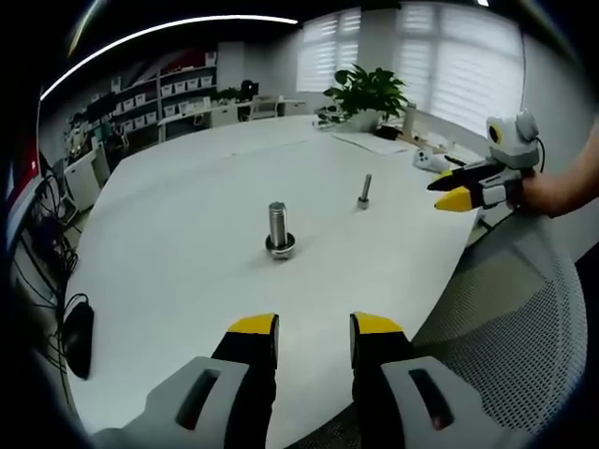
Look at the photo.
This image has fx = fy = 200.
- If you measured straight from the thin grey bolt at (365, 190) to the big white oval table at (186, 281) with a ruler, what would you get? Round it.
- 30 centimetres.
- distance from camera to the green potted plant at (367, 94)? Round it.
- 77 centimetres.
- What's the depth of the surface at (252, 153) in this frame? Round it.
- 54 centimetres.
